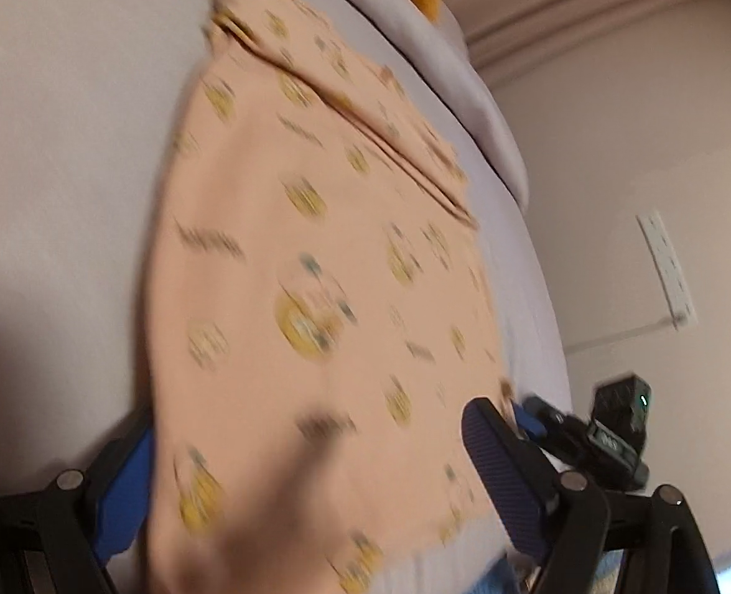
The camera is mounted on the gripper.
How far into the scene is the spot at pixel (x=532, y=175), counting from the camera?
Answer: 54.7 inches.
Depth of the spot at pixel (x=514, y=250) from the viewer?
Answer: 27.6 inches.
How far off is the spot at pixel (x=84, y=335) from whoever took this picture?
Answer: 3.5 inches.
